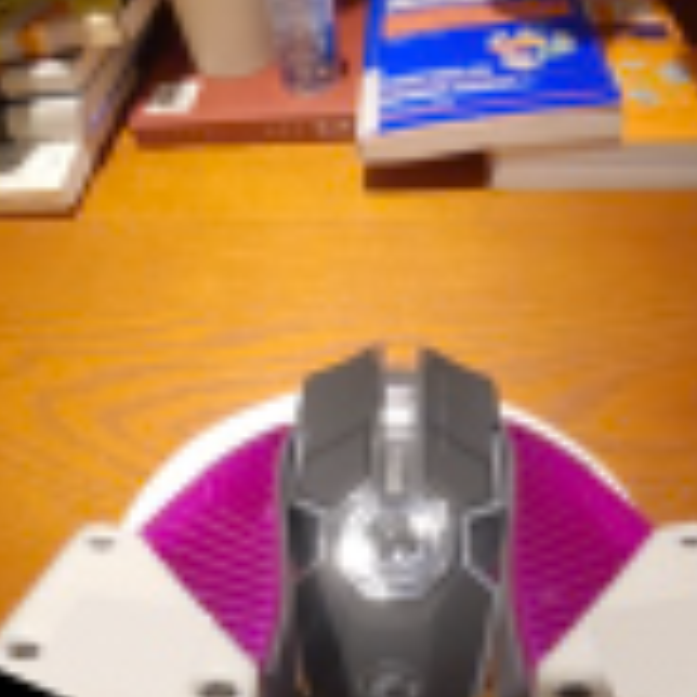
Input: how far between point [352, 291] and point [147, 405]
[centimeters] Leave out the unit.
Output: 12.1
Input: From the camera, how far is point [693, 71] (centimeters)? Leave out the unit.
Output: 36.0
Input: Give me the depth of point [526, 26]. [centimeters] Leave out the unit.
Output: 37.1
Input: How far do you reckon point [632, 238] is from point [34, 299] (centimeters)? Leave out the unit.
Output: 34.9
